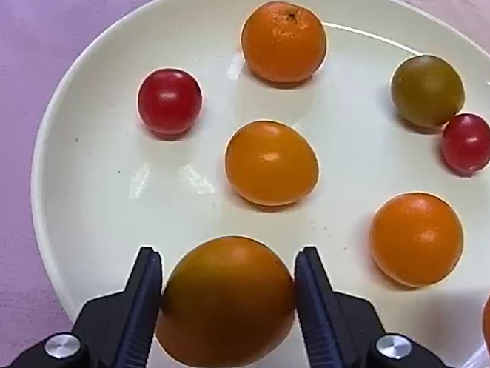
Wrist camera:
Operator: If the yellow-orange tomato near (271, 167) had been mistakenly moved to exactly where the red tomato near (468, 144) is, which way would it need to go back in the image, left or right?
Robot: left
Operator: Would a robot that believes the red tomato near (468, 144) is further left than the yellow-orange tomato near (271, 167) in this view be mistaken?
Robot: yes
